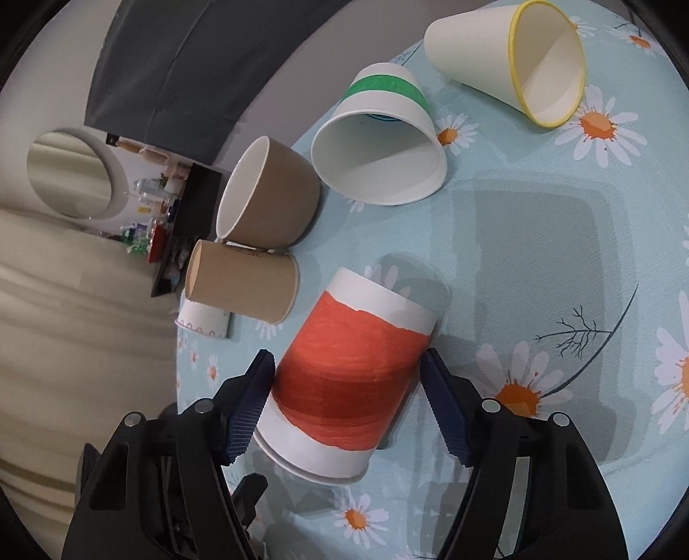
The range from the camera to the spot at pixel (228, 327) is 32.7 cm.
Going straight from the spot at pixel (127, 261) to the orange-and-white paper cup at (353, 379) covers 150.6 cm.
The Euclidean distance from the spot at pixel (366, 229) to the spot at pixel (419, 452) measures 14.6 cm.
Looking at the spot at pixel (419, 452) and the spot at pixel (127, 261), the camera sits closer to the spot at pixel (419, 452).
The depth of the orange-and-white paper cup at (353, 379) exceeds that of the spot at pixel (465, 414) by 2.9 cm.
